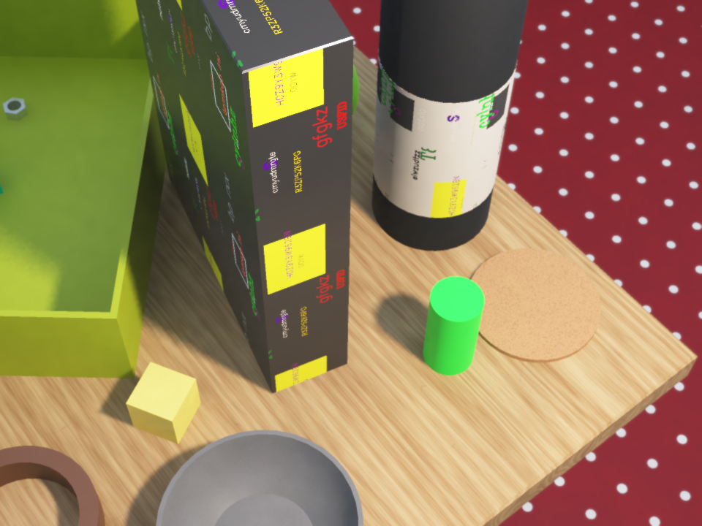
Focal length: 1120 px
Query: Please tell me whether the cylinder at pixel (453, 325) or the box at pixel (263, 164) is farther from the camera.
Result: The cylinder.
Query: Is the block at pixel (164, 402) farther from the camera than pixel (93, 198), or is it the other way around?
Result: Pixel (93, 198).
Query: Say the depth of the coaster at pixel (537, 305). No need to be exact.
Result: Roughly 78 cm.
